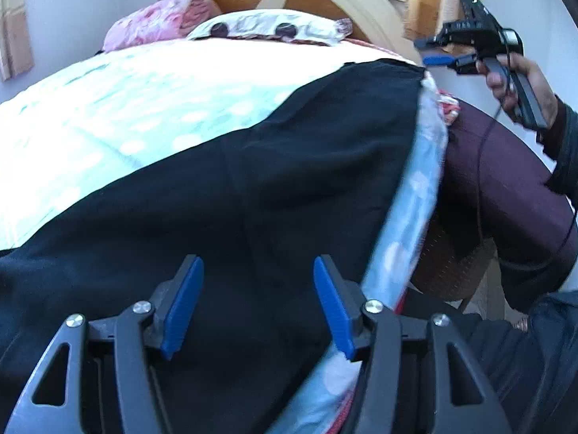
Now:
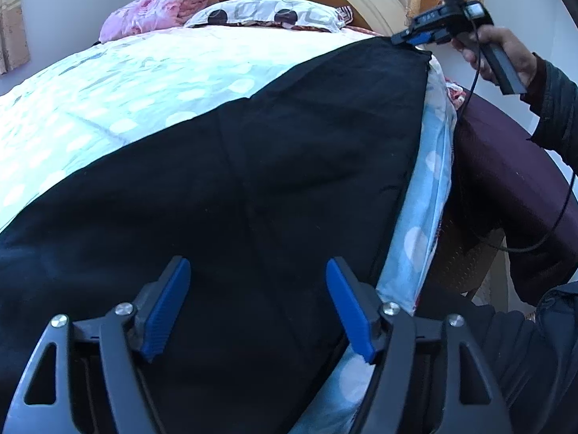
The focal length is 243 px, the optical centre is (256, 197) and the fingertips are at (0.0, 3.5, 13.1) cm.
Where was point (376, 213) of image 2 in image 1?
[357, 232]
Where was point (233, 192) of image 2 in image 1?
[234, 208]
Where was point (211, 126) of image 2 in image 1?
[215, 149]
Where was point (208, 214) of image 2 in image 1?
[212, 233]
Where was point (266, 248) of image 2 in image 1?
[259, 263]
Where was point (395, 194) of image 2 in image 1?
[379, 214]
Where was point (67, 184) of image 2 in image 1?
[86, 203]
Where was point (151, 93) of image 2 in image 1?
[157, 113]
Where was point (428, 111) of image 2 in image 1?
[417, 132]
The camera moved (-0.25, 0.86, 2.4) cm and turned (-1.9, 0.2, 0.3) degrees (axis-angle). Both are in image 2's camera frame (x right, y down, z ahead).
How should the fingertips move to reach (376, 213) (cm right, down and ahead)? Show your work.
In image 1: (357, 232)
Lens distortion: too large to triangulate
Estimated depth: about 13.6 cm
Right of the camera: about 7.3 cm
Down from the camera: about 1.0 cm
Offset = (right, down, depth) - fingertips = (7.3, 1.0, 13.6) - (0.0, 3.5, 13.1) = (7.3, -2.5, 0.5) cm
Between the fingers? no
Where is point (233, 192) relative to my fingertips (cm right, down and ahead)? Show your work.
In image 1: (234, 208)
Lens distortion: small
With the camera's turn undone = (234, 208) rotated by (1.9, -0.2, -0.3) degrees = (233, 200)
Parallax in y = 200 - 192 = 8 px, too small to triangulate
Estimated depth: about 13.0 cm
Right of the camera = (x - centre x) * depth / focal length = (233 - 256) * 13.0 / 243 = -1.2 cm
Down from the camera = (y - centre y) * depth / focal length = (192 - 197) * 13.0 / 243 = -0.3 cm
Offset = (right, down, depth) - fingertips = (-1.2, -0.3, 13.0) - (0.0, 3.5, 13.1) = (-1.2, -3.8, -0.1) cm
Between the fingers? no
